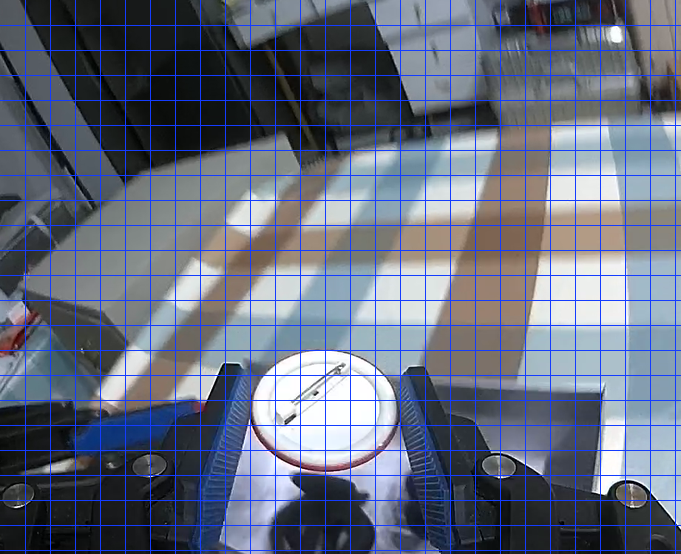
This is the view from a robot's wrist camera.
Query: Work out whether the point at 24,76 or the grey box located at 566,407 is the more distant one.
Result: The point at 24,76
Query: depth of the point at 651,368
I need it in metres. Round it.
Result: 0.20m
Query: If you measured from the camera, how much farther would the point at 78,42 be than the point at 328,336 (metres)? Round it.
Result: 1.71m
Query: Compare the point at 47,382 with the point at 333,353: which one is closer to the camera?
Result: The point at 333,353
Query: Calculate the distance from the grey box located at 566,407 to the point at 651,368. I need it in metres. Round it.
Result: 0.09m
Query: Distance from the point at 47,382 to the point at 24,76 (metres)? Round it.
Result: 2.76m
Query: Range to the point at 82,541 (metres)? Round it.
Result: 0.06m
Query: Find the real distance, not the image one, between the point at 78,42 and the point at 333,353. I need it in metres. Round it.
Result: 2.77m
